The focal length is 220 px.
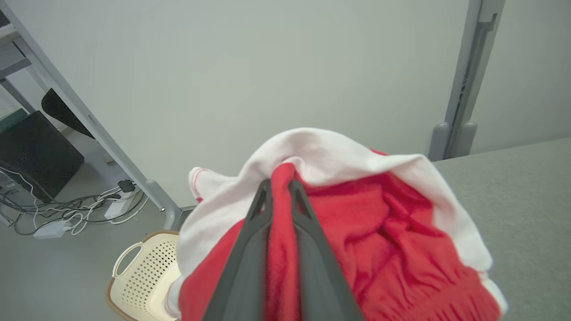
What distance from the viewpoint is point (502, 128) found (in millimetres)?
626

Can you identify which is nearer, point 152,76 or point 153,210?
point 152,76

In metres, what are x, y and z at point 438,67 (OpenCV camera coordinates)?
(0.381, -0.255, 0.529)

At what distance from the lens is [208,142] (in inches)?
25.70

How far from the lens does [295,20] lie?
460 millimetres

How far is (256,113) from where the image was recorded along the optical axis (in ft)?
1.960

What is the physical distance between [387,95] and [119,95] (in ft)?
2.295

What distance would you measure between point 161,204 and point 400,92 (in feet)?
2.836

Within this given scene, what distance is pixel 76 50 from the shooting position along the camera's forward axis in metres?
0.469

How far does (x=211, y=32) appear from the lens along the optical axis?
46.7cm

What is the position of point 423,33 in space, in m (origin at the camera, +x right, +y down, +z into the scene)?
(0.314, -0.309, 0.480)

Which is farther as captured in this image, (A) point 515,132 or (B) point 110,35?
(A) point 515,132

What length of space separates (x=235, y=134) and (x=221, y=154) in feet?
0.298

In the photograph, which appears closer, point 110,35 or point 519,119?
point 110,35

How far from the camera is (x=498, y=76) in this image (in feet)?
1.728

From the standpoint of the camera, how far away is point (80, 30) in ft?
1.459

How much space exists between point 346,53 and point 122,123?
0.621 m

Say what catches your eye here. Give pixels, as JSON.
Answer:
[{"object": "cream perforated plastic basket", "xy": [142, 263]}]
